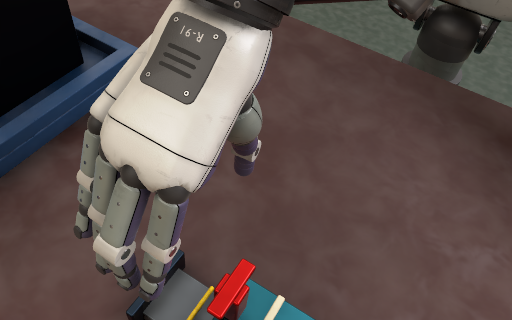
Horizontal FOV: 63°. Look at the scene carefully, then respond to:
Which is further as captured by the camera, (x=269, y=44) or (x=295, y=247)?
(x=295, y=247)

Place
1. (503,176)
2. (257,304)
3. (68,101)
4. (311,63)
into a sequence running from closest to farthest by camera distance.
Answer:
(257,304) → (68,101) → (503,176) → (311,63)

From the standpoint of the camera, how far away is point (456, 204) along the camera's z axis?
19.01 inches

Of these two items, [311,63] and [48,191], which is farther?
[311,63]

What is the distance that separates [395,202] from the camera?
1.563 ft

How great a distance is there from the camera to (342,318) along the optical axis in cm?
38.6

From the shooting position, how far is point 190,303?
1.199 ft

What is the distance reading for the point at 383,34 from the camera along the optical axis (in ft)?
7.38

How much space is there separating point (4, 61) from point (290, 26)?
0.42 m

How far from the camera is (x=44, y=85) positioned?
505 mm

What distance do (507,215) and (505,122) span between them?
16.5cm

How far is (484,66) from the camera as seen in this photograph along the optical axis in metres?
2.15

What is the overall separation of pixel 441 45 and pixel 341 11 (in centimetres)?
171.8

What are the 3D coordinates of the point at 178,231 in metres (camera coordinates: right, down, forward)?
(-0.041, 0.038, 0.225)

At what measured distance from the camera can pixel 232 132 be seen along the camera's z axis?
23.4 cm

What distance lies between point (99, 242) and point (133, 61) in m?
0.10

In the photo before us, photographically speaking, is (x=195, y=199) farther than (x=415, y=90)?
No

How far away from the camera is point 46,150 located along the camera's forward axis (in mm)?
477

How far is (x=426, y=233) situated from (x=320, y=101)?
0.726ft

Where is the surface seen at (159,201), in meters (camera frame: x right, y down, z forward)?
(-0.048, 0.021, 0.211)

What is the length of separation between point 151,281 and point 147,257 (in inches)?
0.73

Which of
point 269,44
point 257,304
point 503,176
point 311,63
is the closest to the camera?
point 269,44

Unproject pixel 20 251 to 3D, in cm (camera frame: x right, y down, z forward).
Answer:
(-22.3, 8.6, 39.8)
